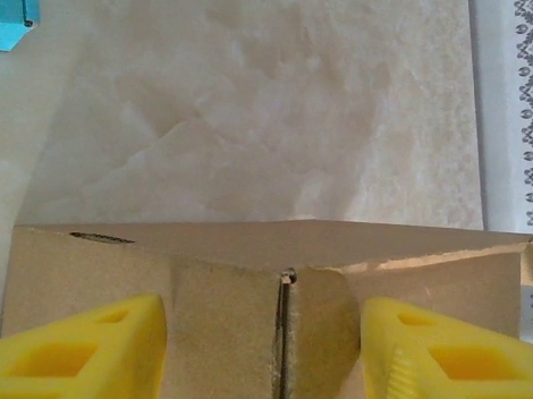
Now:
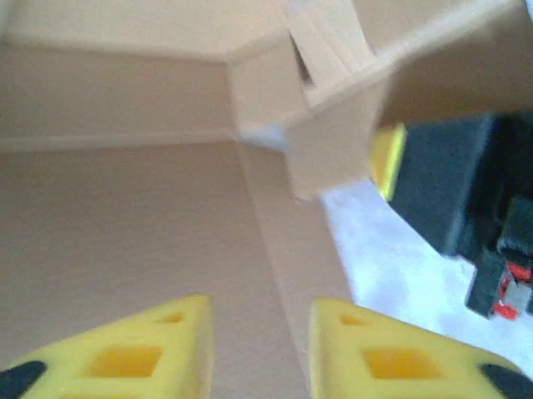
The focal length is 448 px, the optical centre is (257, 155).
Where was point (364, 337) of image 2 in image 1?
on the gripper
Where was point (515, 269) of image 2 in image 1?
out of view
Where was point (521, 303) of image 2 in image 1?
out of view
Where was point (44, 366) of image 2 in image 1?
on the gripper
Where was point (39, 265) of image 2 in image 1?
out of view
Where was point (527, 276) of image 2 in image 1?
out of view
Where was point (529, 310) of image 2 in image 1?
out of view
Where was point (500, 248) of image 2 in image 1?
out of view
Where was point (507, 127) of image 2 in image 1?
out of view
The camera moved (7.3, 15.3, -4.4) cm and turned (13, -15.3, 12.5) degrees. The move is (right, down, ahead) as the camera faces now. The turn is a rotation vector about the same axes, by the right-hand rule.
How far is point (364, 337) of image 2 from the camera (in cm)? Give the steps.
Match in image 1: it moves with the camera, so can't triangulate
Estimated depth ~ 7.2 cm
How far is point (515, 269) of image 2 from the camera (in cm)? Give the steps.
Match in image 1: out of view, so can't triangulate
Estimated depth ~ 14.2 cm
